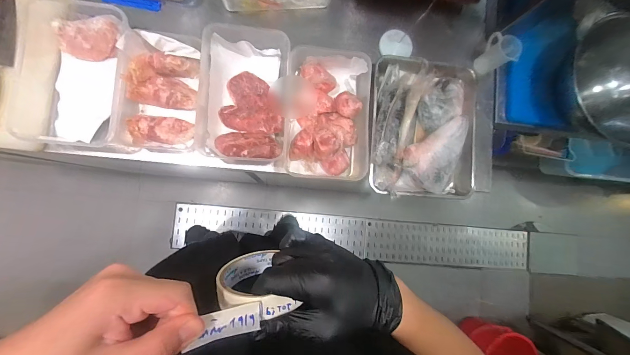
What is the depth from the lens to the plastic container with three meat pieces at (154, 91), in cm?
54.4
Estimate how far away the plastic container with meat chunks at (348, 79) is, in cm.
57.1
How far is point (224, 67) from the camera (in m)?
0.533
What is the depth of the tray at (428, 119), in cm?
60.1
